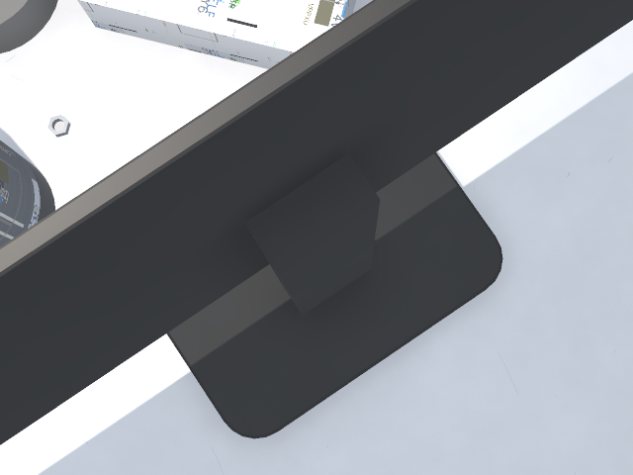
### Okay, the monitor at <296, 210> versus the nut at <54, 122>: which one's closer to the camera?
The monitor.

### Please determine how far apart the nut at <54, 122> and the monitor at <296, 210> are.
~34.8 centimetres.

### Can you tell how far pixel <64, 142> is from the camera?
~80.4 centimetres.

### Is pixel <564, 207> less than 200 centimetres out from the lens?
Yes.

